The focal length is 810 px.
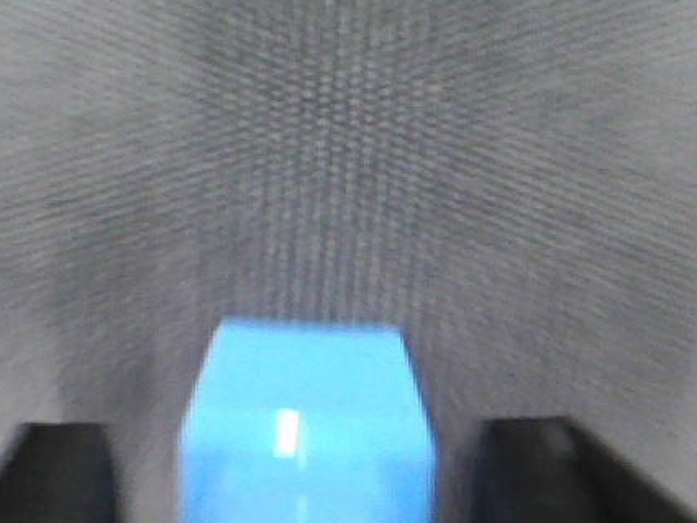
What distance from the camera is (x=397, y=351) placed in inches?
4.75

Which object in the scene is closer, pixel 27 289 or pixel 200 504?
pixel 200 504

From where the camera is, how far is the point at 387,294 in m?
0.128

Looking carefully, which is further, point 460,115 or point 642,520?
point 460,115

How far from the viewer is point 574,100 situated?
121mm

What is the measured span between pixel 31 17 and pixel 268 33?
3.4 cm

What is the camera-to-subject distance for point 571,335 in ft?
0.425

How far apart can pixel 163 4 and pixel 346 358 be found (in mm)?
57

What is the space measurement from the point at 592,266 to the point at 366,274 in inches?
1.35

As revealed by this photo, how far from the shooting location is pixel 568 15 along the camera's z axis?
118 millimetres

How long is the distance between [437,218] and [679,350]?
0.142 ft

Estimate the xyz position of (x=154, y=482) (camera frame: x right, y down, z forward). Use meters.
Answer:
(-0.032, 0.037, 0.135)

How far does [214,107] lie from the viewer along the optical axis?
11.9cm

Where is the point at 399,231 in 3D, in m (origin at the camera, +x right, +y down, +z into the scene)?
(0.008, -0.005, 0.125)

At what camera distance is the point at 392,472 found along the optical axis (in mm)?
96

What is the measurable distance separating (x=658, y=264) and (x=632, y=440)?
2.9 cm

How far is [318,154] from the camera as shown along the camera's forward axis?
12.2 cm

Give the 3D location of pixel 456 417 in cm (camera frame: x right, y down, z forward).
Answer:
(1.7, 2.5, 13.3)

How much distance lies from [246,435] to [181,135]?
0.048m

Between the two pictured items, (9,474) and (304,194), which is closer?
(9,474)

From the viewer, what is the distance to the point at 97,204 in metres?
0.121
